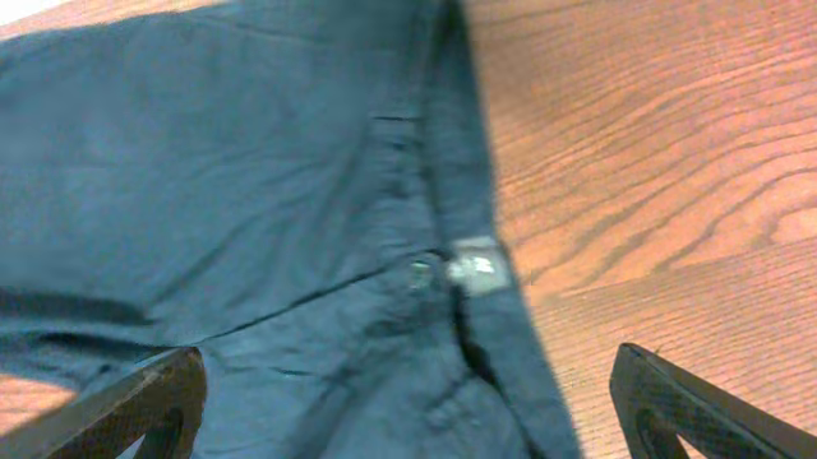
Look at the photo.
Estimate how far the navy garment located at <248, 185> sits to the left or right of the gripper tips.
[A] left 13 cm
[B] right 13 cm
[A]
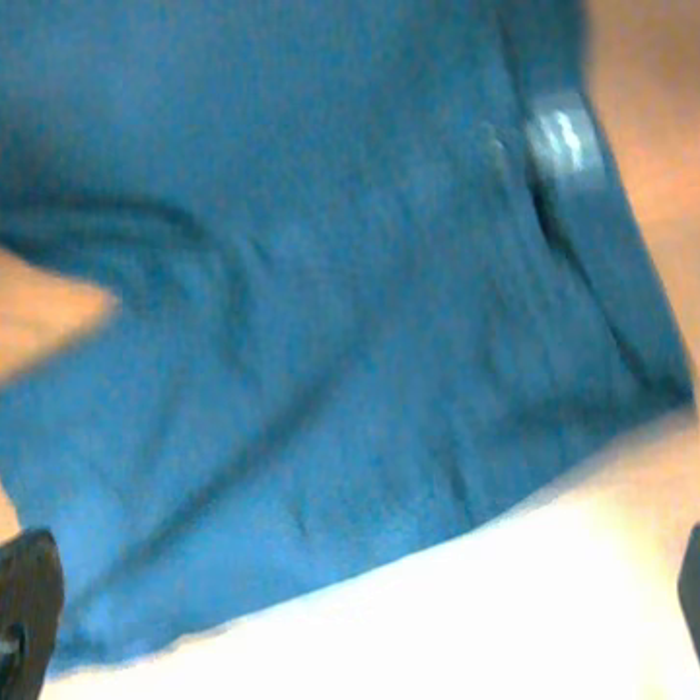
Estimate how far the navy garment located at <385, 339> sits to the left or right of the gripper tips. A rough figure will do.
right 1 cm
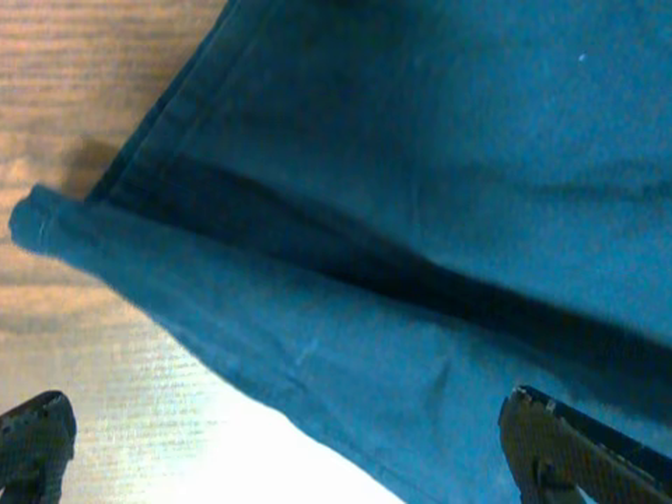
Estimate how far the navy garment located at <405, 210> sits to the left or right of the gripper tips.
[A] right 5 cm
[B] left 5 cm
[A]
